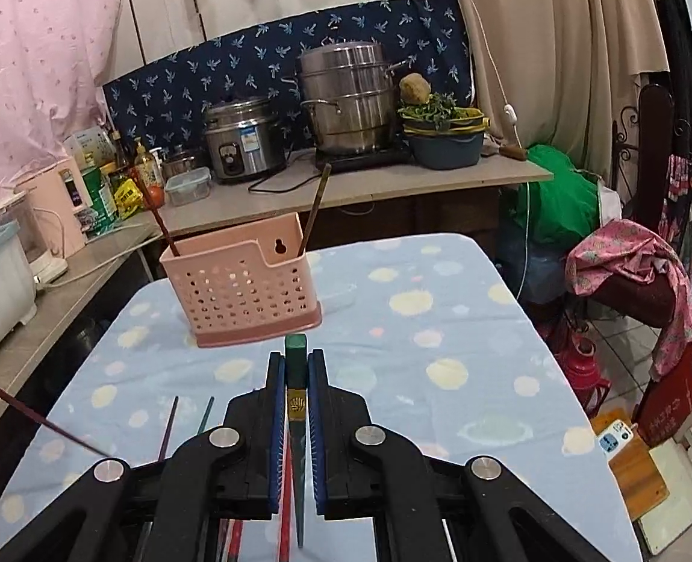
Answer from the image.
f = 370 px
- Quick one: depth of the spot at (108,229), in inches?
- Approx. 37.3 in
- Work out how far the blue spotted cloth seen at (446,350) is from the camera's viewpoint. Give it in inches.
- Approx. 16.9 in
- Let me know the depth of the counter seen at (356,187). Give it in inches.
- Approx. 36.2 in
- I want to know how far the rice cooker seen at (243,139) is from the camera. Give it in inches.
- Approx. 41.5 in
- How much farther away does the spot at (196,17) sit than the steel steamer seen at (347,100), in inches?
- Approx. 7.8 in
